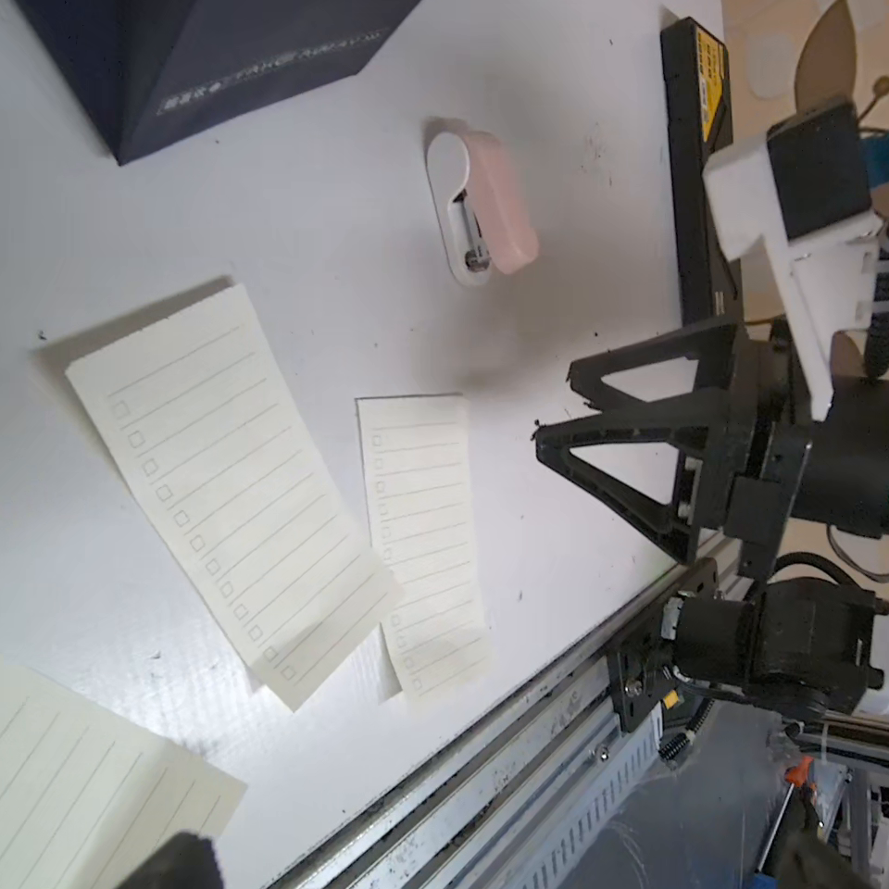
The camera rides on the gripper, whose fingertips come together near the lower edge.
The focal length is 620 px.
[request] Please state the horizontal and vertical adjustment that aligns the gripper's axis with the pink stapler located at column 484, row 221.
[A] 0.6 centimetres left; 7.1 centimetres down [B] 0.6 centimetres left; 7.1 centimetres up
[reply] B
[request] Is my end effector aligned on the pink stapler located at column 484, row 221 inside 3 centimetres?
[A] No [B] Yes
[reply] A
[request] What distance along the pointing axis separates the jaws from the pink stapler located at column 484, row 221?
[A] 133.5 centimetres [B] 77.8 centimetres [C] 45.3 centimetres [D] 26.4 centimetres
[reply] D
